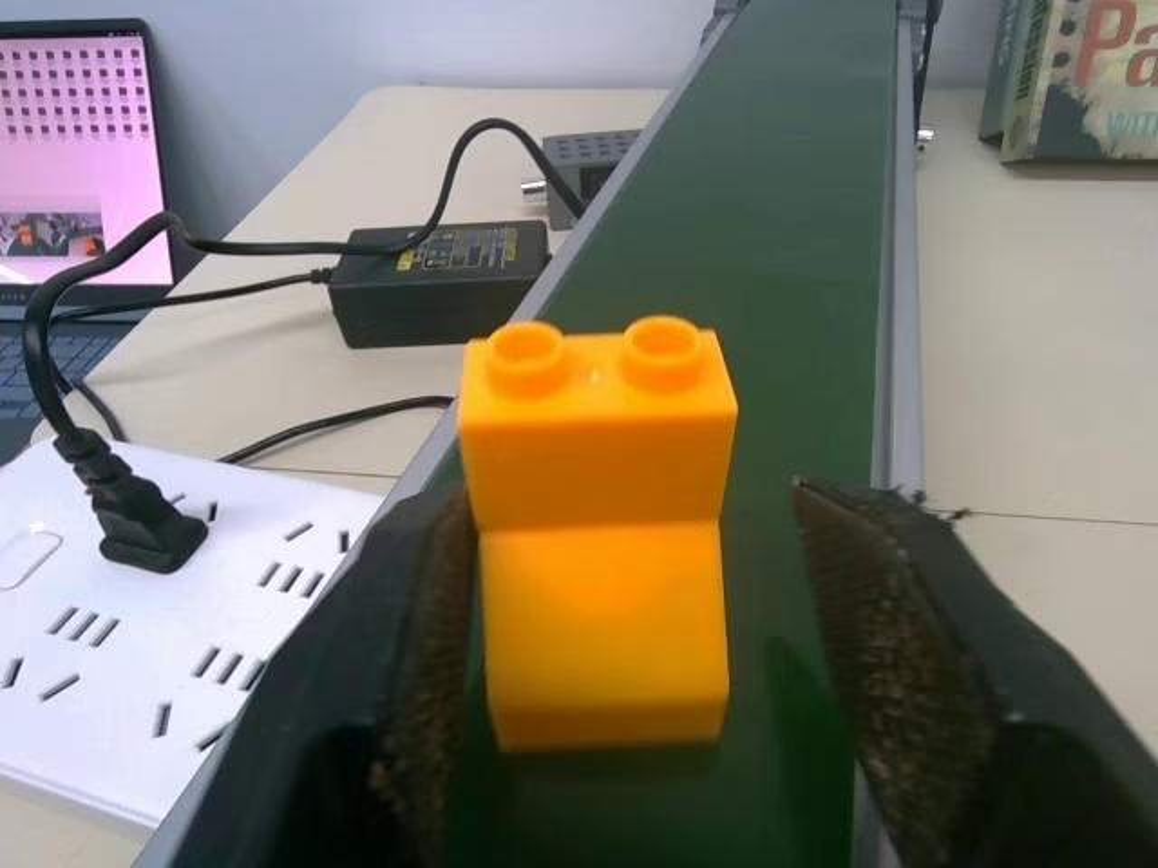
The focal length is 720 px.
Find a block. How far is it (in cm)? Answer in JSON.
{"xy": [592, 434], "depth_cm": 8.8}
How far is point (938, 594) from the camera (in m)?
0.067
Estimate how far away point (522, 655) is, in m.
0.096
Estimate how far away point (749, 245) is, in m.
0.203
